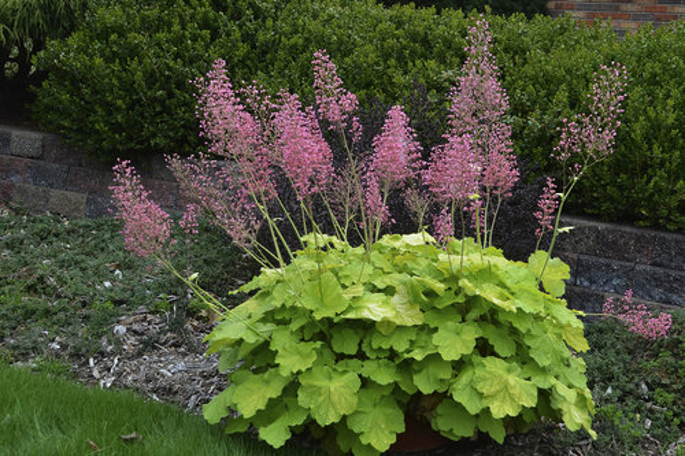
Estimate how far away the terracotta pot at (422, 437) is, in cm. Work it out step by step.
Opposite edges: (395, 442), (449, 442)
Real size ≈ 20.6 cm
Apparent size = 449 − 395 = 54 px
Focal length ≈ 760 px
Depth = focal length × real size / apparent size = 760 × 20.6 / 54 = 289.9 cm
